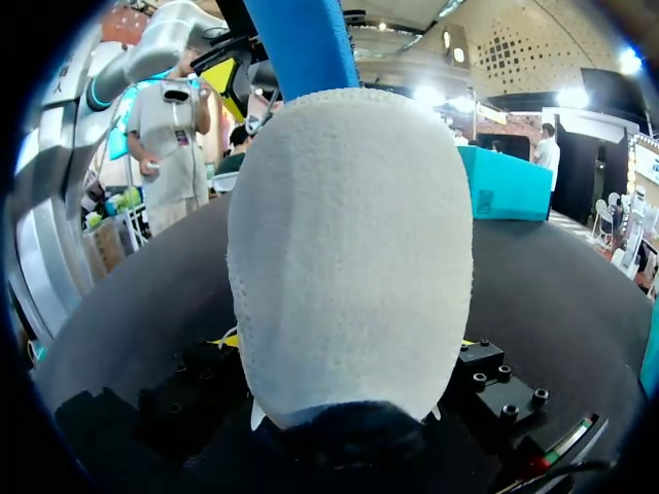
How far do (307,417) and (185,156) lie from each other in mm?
1141

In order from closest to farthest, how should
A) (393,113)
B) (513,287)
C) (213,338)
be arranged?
(393,113) < (213,338) < (513,287)

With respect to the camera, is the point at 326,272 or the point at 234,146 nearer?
the point at 326,272

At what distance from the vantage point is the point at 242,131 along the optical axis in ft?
4.946

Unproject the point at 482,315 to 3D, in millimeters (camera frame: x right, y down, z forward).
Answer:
(112, 51, 145)

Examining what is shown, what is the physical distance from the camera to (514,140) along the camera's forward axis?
310.5cm

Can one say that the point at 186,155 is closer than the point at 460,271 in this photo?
No

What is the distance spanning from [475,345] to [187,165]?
1159 millimetres

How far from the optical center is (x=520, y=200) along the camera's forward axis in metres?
0.354

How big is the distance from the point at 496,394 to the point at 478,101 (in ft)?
20.346

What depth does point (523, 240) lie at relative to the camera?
277 mm

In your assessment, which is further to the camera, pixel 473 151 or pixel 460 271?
pixel 473 151

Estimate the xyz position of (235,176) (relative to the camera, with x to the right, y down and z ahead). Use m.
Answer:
(-0.855, -0.602, 1.476)

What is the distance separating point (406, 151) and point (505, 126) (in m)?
6.102

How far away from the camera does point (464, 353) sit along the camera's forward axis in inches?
2.65

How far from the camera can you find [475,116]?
151.98 inches

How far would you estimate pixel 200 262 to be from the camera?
9.10 inches

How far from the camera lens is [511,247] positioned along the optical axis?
25.3 cm

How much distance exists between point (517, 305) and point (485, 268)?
0.067 meters

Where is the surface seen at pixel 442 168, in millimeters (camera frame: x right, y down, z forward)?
(25, -22, 49)

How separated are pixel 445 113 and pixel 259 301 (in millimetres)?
6030

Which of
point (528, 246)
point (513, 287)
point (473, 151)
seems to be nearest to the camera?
point (513, 287)

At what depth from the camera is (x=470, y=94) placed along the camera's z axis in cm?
365.4
